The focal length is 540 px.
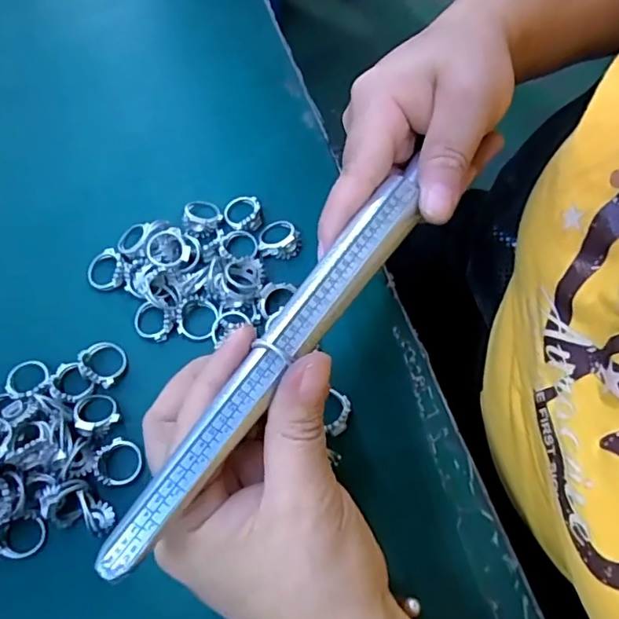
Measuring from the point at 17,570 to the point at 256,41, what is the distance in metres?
0.340

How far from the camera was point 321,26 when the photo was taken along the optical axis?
121.5cm

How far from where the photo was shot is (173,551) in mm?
175

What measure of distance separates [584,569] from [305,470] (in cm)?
11.4

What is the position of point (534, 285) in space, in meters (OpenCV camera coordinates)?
(0.101, -0.011, 0.244)

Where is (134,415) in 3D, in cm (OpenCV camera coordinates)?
(-9.0, 5.4, 27.8)

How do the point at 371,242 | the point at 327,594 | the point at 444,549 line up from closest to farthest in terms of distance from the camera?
the point at 327,594 < the point at 371,242 < the point at 444,549

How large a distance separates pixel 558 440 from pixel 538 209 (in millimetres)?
103

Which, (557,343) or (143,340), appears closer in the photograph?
(557,343)

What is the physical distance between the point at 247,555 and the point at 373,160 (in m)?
0.159

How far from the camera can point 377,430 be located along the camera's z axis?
0.886ft

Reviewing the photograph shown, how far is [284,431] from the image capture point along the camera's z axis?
185 mm

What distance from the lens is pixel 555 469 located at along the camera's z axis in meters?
0.222

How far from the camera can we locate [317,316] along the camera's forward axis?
7.91 inches

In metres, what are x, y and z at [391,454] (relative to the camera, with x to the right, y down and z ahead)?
(0.040, 0.071, 0.266)

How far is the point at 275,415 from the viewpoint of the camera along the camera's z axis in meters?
0.187

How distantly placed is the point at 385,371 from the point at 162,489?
0.146 m

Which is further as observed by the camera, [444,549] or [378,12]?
[378,12]

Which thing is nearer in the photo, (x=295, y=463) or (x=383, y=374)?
(x=295, y=463)

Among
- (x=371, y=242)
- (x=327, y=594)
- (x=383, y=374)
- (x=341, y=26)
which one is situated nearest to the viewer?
(x=327, y=594)

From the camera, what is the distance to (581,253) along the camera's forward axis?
222 millimetres

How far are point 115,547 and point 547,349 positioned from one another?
18.2cm

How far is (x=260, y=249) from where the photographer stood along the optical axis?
0.991ft
